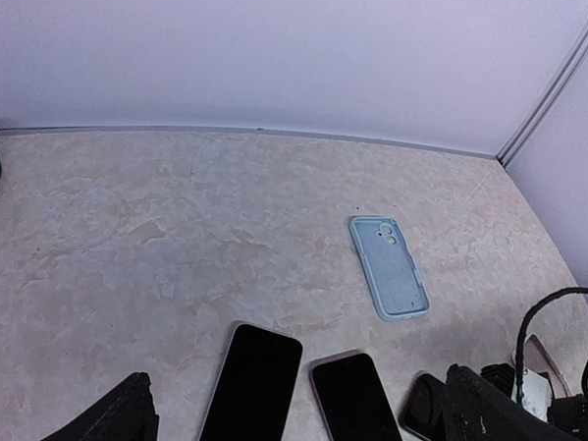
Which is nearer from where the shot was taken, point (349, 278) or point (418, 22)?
point (349, 278)

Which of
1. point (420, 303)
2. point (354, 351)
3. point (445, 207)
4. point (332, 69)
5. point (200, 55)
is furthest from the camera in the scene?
point (445, 207)

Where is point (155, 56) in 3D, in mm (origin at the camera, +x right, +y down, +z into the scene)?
(-195, -231, 426)

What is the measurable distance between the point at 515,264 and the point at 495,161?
1.117 ft

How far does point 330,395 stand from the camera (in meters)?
0.305

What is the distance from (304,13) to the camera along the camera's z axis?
0.430m

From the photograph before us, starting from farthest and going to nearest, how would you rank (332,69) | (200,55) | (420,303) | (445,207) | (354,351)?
(445,207) → (332,69) → (200,55) → (420,303) → (354,351)

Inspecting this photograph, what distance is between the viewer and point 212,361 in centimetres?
30.6

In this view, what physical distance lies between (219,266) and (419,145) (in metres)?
0.521

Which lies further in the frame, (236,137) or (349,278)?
(236,137)

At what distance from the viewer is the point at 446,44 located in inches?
20.21

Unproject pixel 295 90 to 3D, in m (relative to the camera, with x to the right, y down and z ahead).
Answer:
(0.003, -0.210, 0.538)

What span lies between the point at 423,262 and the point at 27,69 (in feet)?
2.098

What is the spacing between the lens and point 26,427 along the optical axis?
0.205 metres

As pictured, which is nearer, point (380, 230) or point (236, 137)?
point (380, 230)

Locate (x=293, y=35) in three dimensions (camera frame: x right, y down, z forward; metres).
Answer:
(-0.001, -0.267, 0.455)

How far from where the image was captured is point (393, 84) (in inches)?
22.30

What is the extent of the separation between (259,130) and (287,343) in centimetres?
37.5

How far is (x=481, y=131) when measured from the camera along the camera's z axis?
2.343 feet

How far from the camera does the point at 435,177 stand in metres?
0.613

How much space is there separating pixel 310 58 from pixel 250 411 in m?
0.475

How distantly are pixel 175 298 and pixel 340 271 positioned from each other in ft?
0.641

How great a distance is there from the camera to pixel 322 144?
22.54 inches
